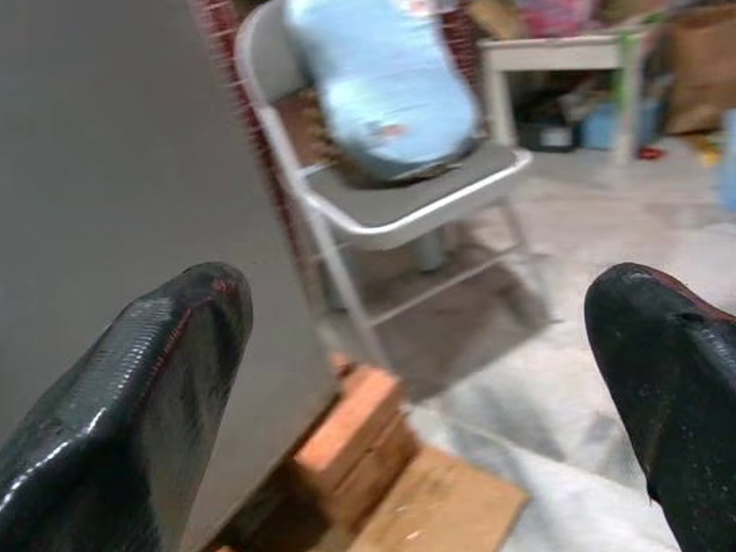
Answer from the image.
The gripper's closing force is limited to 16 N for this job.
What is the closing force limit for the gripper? 16 N
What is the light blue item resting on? The light blue item is resting on the folding chair.
i need the depth for the surface at (425, 73)
A rough figure will do. 102 cm
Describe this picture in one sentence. Two dark gripper fingers reach into a cluttered room with a folding chair, a table with things on and under it, and reddish-brown blocks by a grey panel.
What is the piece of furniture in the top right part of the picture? A small white table
